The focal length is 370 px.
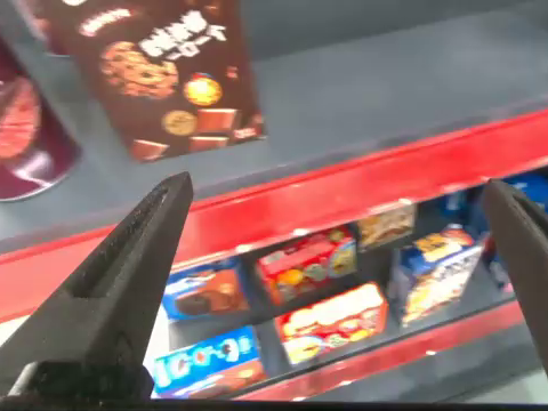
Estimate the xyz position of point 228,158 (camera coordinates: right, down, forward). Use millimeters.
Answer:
(-28, -30, 240)

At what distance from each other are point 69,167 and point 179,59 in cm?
10.9

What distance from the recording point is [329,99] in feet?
0.888

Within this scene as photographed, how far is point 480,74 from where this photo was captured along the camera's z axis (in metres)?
0.270

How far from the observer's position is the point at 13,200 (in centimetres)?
24.0

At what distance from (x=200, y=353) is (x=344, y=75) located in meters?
0.366

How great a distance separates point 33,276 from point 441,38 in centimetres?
34.8

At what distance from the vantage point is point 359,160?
9.30 inches

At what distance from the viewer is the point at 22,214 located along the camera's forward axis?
0.232 metres

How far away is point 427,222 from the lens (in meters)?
0.627

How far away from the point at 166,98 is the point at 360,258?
44.9 cm

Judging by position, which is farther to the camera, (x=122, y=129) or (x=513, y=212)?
(x=122, y=129)

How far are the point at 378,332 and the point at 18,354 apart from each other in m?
0.506

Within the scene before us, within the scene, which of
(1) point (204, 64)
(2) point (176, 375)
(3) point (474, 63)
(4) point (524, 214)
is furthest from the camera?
(2) point (176, 375)

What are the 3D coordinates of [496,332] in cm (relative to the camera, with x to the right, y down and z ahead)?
(38.5, 22.1, 61.2)

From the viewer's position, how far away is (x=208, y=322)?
560mm

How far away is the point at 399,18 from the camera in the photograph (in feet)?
1.106

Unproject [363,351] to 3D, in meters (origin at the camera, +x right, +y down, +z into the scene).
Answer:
(0.124, 0.200, 0.503)

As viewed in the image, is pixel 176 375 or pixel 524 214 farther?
pixel 176 375

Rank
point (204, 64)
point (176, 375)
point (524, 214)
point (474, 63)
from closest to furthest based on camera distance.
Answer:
1. point (524, 214)
2. point (204, 64)
3. point (474, 63)
4. point (176, 375)

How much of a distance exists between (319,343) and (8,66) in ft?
1.383

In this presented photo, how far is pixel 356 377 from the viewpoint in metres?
0.530

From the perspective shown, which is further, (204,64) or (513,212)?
(204,64)
